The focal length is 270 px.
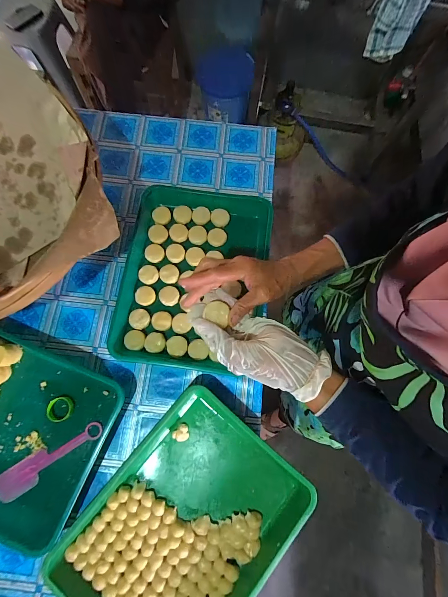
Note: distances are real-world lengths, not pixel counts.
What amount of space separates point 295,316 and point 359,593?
46.76 inches

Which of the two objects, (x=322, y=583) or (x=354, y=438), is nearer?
(x=354, y=438)

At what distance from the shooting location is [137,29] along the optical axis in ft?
3.409

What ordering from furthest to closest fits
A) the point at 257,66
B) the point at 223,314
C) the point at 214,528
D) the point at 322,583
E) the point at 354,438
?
the point at 257,66 → the point at 322,583 → the point at 214,528 → the point at 223,314 → the point at 354,438

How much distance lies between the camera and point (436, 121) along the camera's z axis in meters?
1.148

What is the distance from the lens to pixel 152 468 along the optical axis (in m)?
0.464

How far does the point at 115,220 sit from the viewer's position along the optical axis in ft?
1.455

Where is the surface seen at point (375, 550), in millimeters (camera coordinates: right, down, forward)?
(606, 1013, 1075)

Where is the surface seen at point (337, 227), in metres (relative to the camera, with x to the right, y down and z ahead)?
(0.617, -0.385, 1.456)

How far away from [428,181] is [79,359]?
166.2cm

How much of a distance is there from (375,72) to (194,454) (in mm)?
1977

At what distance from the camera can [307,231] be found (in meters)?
1.424

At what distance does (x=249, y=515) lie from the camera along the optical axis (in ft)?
1.483

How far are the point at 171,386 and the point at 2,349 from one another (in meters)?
0.310

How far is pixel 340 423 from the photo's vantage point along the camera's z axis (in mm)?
304

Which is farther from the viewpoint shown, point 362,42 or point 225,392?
point 362,42

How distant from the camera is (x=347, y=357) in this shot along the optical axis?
0.386 m

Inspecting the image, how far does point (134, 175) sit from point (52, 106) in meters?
0.182

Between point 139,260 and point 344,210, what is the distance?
4.227 ft

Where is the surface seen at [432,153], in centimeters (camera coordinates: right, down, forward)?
(96.1, -66.9, 123.7)

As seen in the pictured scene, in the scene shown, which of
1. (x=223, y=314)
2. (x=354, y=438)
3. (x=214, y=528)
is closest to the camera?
(x=354, y=438)

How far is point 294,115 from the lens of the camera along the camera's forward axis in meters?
1.244
